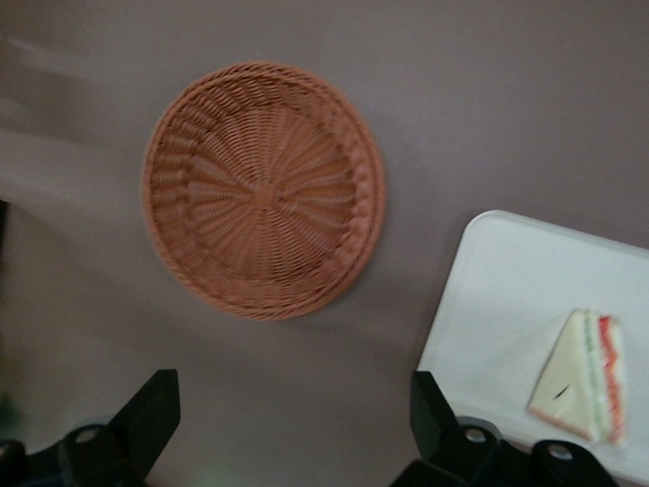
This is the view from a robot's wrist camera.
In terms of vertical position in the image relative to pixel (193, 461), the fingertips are further up.
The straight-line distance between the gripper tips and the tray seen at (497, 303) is 38 cm.
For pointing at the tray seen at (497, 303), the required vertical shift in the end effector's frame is down.
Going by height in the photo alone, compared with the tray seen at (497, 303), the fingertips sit lower.
